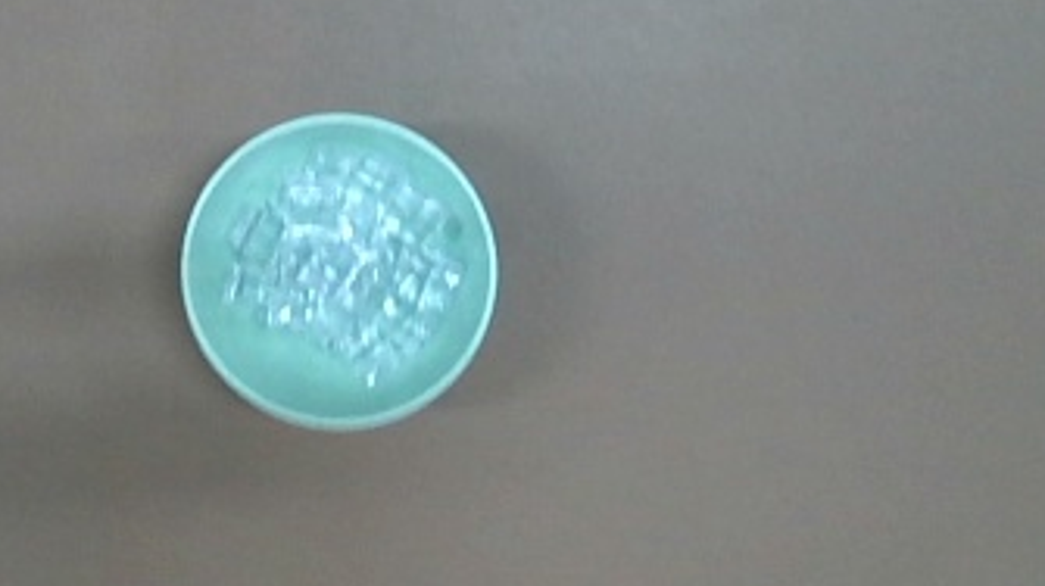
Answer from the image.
Question: Width across the bowl, please.
(A) 13.8 centimetres
(B) 7.4 centimetres
Answer: A

Question: how far away is the bowl from the camera in this shot
(A) 177.3 centimetres
(B) 98.1 centimetres
(C) 54.3 centimetres
Answer: C

